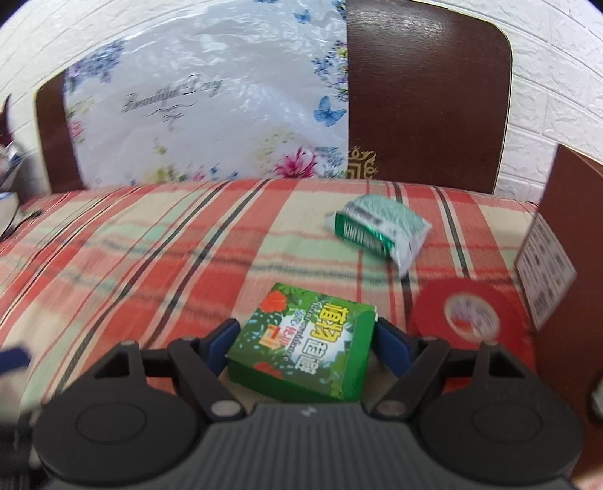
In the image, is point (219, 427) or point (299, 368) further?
point (299, 368)

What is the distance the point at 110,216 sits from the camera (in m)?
0.276

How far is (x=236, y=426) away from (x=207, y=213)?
0.240m

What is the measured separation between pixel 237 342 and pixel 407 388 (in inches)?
2.80

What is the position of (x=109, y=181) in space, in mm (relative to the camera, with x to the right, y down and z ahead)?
(-332, -125, 375)

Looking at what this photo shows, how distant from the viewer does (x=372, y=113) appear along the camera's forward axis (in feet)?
0.935

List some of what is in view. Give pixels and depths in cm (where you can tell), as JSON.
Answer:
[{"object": "brown panel", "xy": [565, 241]}, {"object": "packet", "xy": [381, 230], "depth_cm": 18.9}, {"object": "green box", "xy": [305, 339], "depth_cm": 10.9}, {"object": "tape roll", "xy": [471, 317], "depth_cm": 13.5}]

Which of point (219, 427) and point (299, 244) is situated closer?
point (219, 427)

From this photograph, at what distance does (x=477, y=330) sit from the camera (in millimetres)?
127

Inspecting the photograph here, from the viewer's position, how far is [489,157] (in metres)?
0.286

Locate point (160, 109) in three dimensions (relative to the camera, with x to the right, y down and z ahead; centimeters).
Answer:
(-19.9, -19.6, 30.5)

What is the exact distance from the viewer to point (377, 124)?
292mm

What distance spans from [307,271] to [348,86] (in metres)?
0.218

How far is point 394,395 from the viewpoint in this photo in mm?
60

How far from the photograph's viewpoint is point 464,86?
0.245 meters

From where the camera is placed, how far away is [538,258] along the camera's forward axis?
0.143 meters

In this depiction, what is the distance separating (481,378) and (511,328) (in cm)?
9.4

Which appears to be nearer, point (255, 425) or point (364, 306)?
point (255, 425)
